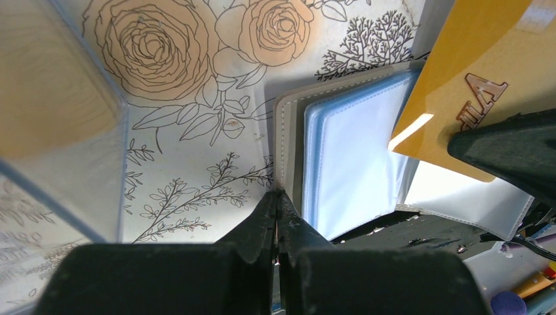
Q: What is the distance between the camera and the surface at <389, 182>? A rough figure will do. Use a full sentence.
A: The estimated depth of the surface at <389, 182> from the camera is 17 cm.
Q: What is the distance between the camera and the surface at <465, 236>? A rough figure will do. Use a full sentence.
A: The estimated depth of the surface at <465, 236> from the camera is 27 cm.
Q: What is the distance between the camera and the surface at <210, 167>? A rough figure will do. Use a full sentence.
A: The estimated depth of the surface at <210, 167> from the camera is 13 cm.
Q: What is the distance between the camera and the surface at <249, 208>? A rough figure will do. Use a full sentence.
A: The estimated depth of the surface at <249, 208> from the camera is 15 cm.
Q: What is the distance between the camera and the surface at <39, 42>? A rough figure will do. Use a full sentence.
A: The estimated depth of the surface at <39, 42> from the camera is 8 cm.
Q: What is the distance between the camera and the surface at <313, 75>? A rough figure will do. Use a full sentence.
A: The estimated depth of the surface at <313, 75> from the camera is 12 cm.
